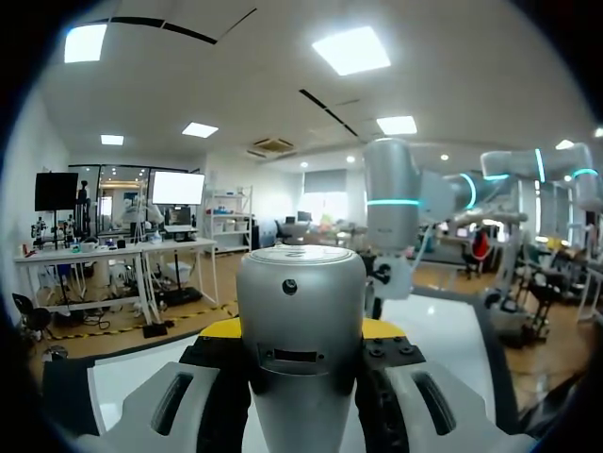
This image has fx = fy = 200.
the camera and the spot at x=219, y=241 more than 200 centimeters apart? yes
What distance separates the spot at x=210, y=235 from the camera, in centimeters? It's about 422.2 centimeters away.
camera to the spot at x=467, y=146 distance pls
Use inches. Roughly 102.2 inches from the viewpoint.
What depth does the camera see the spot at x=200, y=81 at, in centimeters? 163.1 centimeters, roughly.
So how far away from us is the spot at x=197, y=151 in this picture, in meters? That's 4.207 meters.
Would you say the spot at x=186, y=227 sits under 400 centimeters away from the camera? yes
